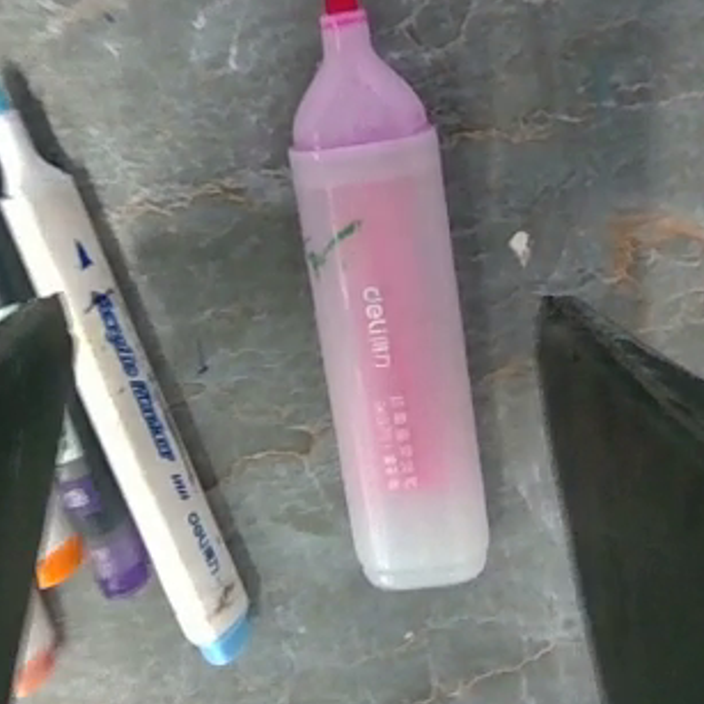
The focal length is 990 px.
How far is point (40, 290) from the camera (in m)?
0.165
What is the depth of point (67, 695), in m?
0.194
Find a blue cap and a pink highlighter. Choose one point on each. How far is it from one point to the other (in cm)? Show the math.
Blue cap: at (223, 650), depth ~ 17.8 cm
Pink highlighter: at (365, 157), depth ~ 15.5 cm
Gap across the image ~ 9.1 cm
Depth gap = 17.8 - 15.5 = 2.3 cm
Total distance = sqrt(gap across the image**2 + depth gap**2) = sqrt(9.1**2 + 2.3**2) = 9.4 cm
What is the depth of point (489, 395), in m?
0.175
